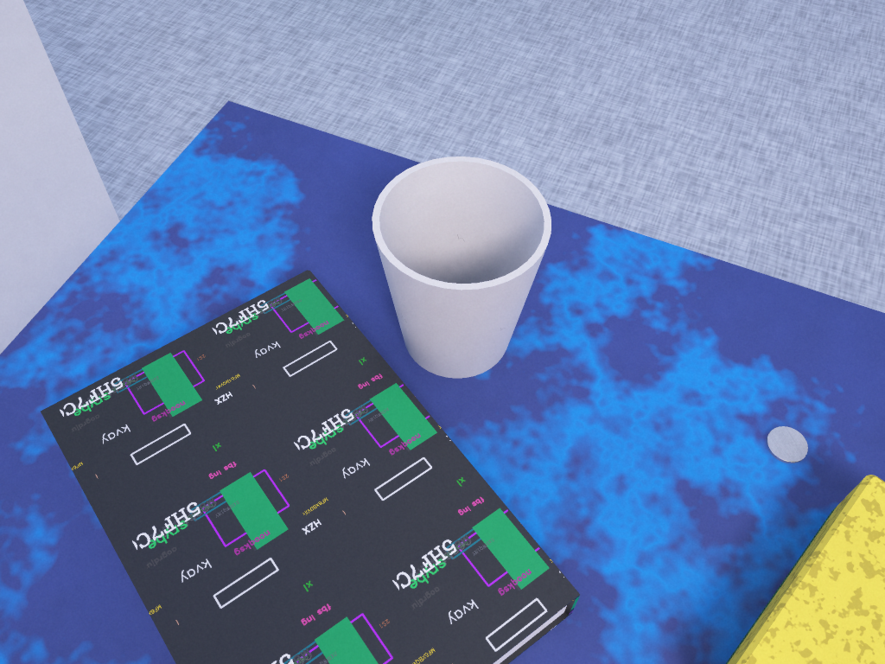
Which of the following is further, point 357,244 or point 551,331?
point 357,244

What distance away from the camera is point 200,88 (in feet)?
4.913

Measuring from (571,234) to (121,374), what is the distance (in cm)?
23.6

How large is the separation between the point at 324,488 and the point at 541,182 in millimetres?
1099

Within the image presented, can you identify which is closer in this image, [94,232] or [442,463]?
[442,463]

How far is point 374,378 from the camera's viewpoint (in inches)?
14.58

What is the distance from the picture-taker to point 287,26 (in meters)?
1.605

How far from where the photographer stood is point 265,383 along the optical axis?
0.368 metres

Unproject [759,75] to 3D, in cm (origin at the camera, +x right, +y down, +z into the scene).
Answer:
(57.7, -46.7, 154.0)

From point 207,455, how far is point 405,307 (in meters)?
0.102

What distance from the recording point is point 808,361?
1.338 feet

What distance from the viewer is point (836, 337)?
0.416 m

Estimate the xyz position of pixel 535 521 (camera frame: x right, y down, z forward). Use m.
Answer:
(0.039, 0.081, 0.359)

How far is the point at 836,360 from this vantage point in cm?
40.8

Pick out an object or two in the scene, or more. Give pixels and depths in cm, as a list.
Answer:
- coin [786,444]: 37.9 cm

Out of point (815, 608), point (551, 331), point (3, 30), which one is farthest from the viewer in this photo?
point (3, 30)

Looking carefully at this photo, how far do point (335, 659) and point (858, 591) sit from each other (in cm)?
19.0

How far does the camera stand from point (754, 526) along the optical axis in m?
0.359
